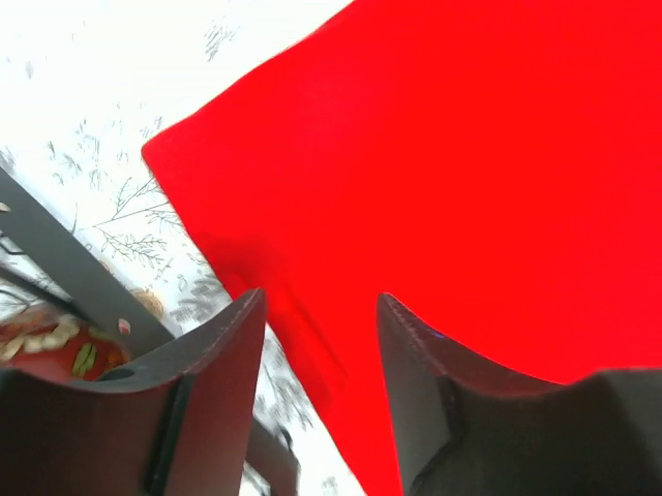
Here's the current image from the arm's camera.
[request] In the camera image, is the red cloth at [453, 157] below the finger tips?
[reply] No.
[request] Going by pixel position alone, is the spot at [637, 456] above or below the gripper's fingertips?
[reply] The spot at [637, 456] appears below the gripper's fingertips in the shot.
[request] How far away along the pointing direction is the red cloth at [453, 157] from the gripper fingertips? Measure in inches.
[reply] Something like 5.7in.
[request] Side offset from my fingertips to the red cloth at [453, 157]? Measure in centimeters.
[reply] Probably 9.0cm to the right.
